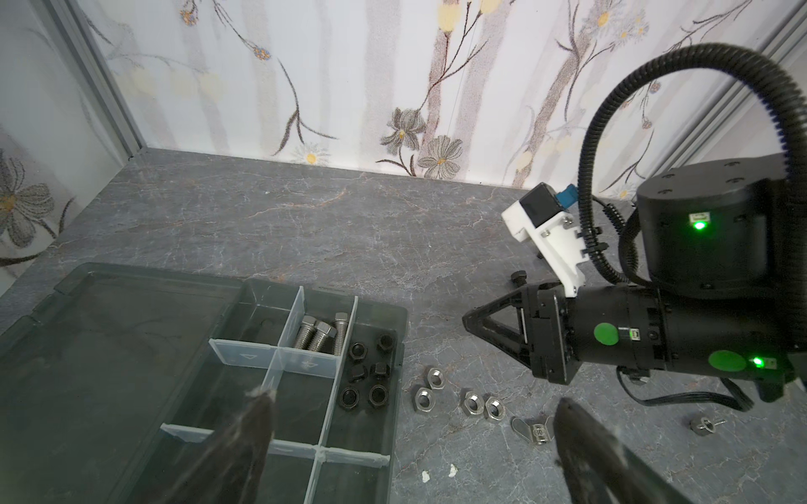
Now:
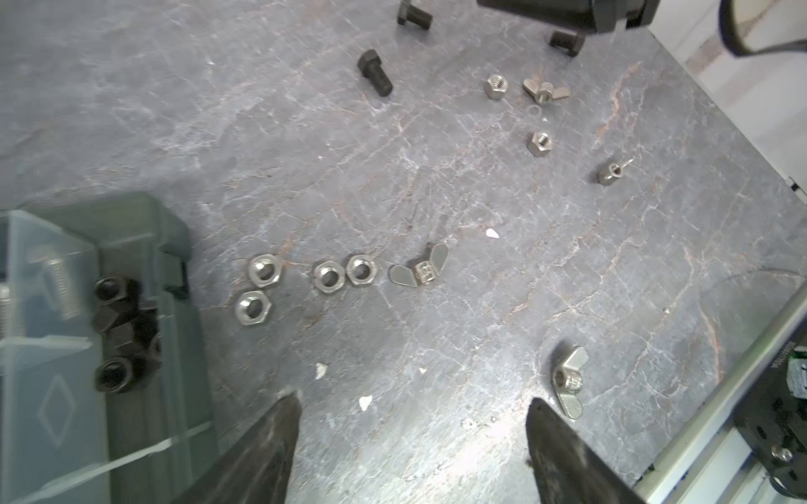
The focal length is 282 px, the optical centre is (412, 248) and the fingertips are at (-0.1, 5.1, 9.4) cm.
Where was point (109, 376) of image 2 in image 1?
[347, 397]
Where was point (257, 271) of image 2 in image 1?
[432, 377]
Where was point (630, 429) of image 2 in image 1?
out of view
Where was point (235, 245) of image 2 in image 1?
[419, 354]
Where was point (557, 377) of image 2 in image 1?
out of view
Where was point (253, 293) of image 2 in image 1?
[425, 390]
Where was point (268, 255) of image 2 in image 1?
[438, 369]
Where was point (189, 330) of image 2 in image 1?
[397, 395]
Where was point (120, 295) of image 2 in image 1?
[363, 356]
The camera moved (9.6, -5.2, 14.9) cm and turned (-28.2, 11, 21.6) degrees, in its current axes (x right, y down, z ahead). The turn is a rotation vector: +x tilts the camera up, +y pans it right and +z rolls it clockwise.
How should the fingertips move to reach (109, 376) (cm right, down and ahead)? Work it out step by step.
In image 1: (347, 397)
Lens distortion: small
Without the rotation = (347, 397) rotated by (28.2, -11, -21.6) degrees = (331, 273)
Parallax in x = 331 - 109 = 222 px
Pixels from centre = 331 - 412 = -81 px
Depth = (focal length * move right - pixels from centre * move ahead) / parallax = (282 * 9.6 - (-81) * 14.9) / 222 = (2707.2 - (-1206.9)) / 222 = 3914.1 / 222 = 17.6 cm
Right of the camera ≈ -19.0 cm
Down from the camera ≈ 7.5 cm
From the fingertips = (right, down, depth) - fingertips = (-19.0, 7.5, 17.6) - (-0.1, 5.1, 9.4) = (-18.9, 2.4, 8.2) cm
Between the fingers? no
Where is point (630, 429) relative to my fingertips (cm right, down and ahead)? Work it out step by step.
In image 1: out of view, so can't triangulate
Estimated depth ≈ 24.4 cm
Right of the camera ≈ 18.9 cm
Down from the camera ≈ 14.7 cm
From the fingertips = (right, down, depth) - fingertips = (18.9, 14.7, 24.4) - (-0.1, 5.1, 9.4) = (19.0, 9.6, 15.0) cm
Between the fingers? no
